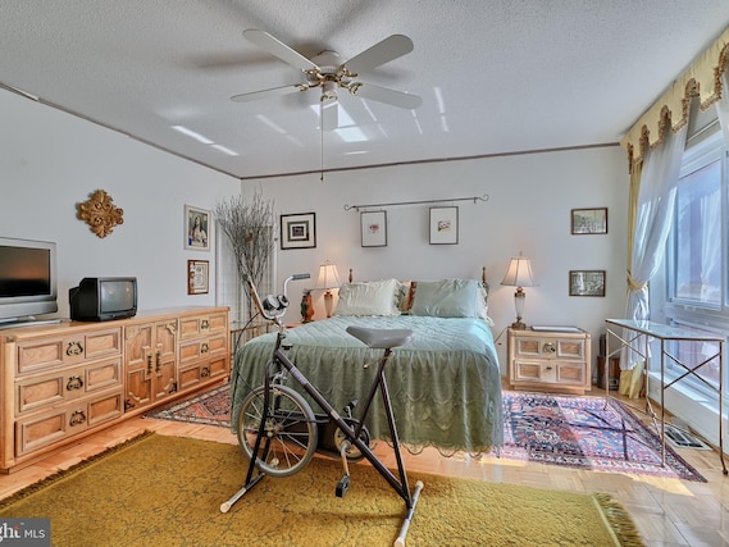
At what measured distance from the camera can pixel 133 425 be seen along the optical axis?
2.86m

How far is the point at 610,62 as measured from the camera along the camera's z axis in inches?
88.7

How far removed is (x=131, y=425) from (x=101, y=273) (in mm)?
1391

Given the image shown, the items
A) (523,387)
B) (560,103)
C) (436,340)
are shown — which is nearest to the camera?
(436,340)

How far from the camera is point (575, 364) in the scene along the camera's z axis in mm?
3383

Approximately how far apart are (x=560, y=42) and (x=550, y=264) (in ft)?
7.98

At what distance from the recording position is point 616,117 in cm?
310

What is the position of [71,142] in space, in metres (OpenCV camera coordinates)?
(-2.45, -1.09, 3.04)

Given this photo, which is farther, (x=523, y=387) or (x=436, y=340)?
(x=523, y=387)

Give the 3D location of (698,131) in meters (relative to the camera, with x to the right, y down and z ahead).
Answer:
(2.50, -1.06, 2.62)

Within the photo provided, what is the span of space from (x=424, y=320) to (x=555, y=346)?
1.36 metres

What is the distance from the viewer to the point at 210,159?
14.1 ft

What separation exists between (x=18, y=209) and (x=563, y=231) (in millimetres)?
4898

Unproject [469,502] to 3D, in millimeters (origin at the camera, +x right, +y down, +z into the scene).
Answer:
(541, 1178, 1828)

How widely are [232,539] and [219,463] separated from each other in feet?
2.43

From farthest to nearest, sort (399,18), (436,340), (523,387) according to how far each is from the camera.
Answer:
(523,387) → (436,340) → (399,18)

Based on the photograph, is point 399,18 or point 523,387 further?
point 523,387

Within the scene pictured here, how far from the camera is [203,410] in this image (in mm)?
3141

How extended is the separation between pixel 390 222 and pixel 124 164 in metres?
2.85

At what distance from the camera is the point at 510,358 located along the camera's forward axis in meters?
3.59

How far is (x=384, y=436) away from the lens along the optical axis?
212 centimetres

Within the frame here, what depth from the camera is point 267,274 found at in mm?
5025
